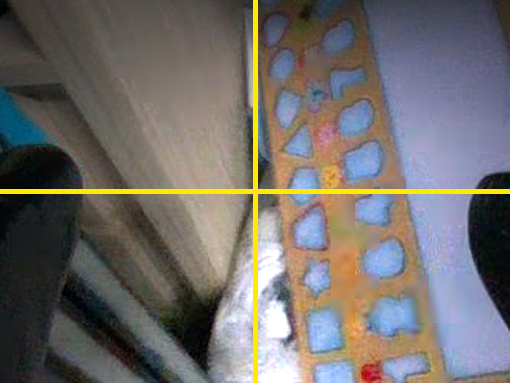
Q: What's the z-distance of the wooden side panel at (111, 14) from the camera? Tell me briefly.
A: 26.0cm or so.
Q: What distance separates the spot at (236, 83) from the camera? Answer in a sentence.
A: The spot at (236, 83) sits about 44.8cm away.
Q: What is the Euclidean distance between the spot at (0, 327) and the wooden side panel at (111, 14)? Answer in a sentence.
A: I get 21.1cm.
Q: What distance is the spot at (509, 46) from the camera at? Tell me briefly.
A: Close to 34.8cm.
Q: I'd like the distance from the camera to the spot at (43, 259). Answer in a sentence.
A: I'd say 8.7cm.
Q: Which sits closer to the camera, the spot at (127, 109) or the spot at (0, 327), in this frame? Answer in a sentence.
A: The nearer one is the spot at (0, 327).
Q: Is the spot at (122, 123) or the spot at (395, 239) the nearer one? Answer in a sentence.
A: Pretty sure it's the spot at (122, 123).
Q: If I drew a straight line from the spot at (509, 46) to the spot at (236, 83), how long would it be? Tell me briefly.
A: Around 18.5cm.
